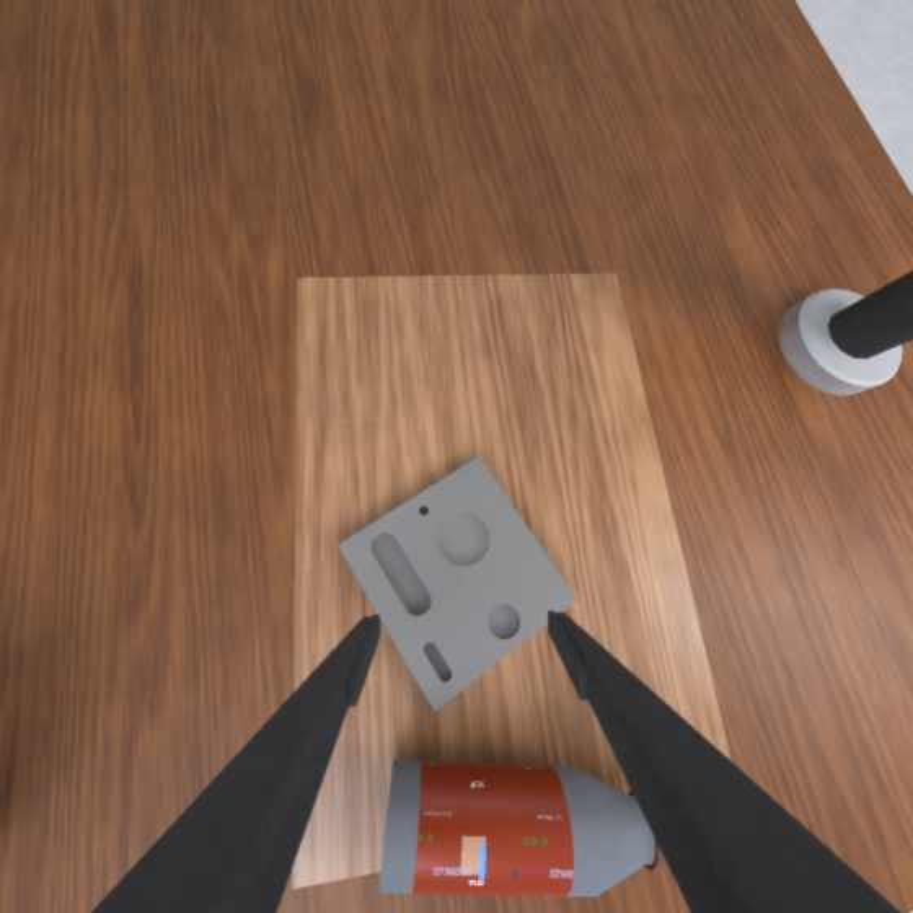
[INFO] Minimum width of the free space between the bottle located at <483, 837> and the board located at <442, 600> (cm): 2
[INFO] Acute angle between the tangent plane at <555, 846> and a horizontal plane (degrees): 12
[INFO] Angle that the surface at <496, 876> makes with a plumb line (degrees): 74
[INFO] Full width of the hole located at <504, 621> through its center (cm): 2
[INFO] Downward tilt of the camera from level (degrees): 75
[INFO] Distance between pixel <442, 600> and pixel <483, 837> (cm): 11
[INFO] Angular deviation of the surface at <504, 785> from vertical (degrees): 23
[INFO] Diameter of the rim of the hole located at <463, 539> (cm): 3
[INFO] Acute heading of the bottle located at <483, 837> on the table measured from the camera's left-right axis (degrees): 5
